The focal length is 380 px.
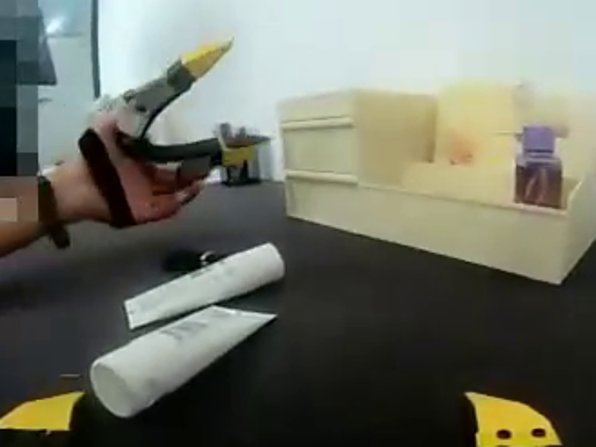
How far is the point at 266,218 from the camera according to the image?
0.499 meters

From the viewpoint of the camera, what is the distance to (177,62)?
31.2cm

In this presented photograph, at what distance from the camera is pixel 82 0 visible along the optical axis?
81.09 inches

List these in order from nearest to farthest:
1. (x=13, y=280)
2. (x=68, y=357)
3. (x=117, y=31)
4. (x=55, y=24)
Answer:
1. (x=68, y=357)
2. (x=13, y=280)
3. (x=117, y=31)
4. (x=55, y=24)

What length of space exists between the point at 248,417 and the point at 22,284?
0.282m

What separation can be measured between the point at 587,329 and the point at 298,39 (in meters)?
0.712

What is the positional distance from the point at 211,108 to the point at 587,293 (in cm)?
103.4

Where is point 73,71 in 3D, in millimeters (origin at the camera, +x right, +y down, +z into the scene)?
(-1524, -1048, 2168)

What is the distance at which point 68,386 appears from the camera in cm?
15.5

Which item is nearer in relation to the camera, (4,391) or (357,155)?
(4,391)

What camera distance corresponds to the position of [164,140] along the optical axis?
4.640 ft

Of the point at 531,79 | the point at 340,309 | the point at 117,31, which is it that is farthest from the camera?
the point at 117,31

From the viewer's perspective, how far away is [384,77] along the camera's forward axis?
1.889 feet

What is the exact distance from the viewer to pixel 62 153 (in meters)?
2.256

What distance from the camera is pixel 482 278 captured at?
0.258 metres

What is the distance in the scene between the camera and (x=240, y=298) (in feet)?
0.846

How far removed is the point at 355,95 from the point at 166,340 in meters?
0.293

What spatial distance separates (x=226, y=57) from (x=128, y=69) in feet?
3.364

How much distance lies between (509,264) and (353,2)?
1.725 ft

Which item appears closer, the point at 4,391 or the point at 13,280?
the point at 4,391

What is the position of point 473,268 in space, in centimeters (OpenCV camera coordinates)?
(13.8, 3.5, 28.0)

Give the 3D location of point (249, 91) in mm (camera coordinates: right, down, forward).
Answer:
(-114, -317, 884)
